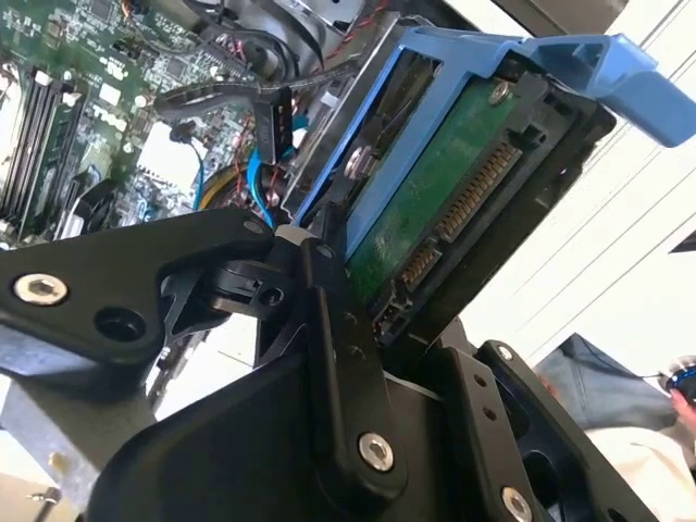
Give the depth of the spot at [479, 210] relative to the camera. Answer in m. Roughly is fine. -> 0.09 meters.
In terms of distance from the camera, by what margin does the spot at [504, 345] exceed the spot at [224, 293]? Answer in m. Roughly is fine. -> 0.02 meters.
depth from camera for the spot at [264, 154]
Answer in m. Roughly is fine. -> 0.15 meters.
Camera-to-spot at [219, 72] range? Answer in m. Roughly is fine. -> 0.33 meters.
Tell me which of the spot at [394, 349] and the spot at [538, 94] sits nearer to the lens. -> The spot at [538, 94].
